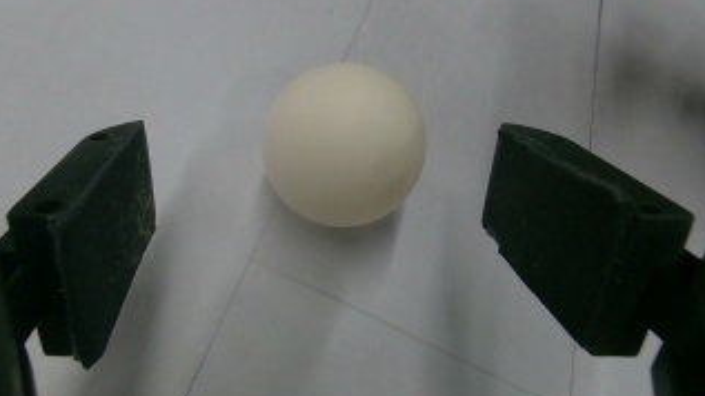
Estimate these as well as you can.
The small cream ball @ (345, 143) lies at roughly 10.2 centimeters from the camera.
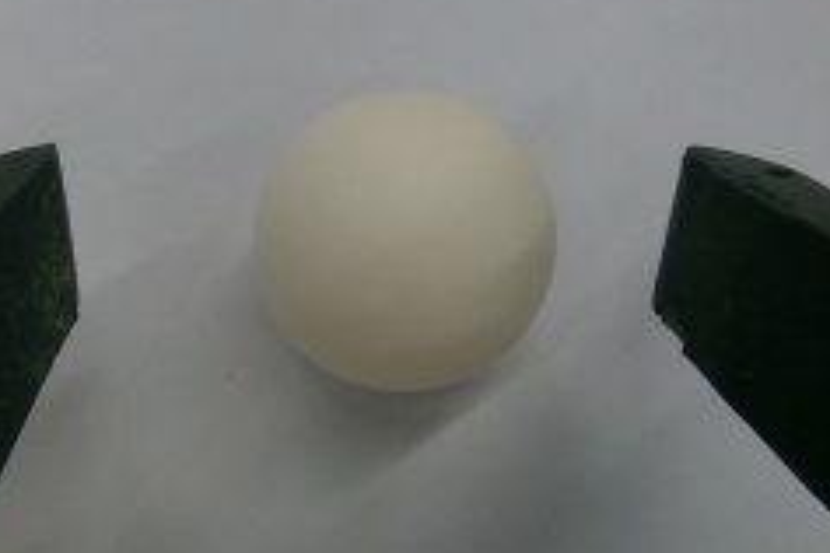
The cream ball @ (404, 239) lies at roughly 8.6 centimeters from the camera.
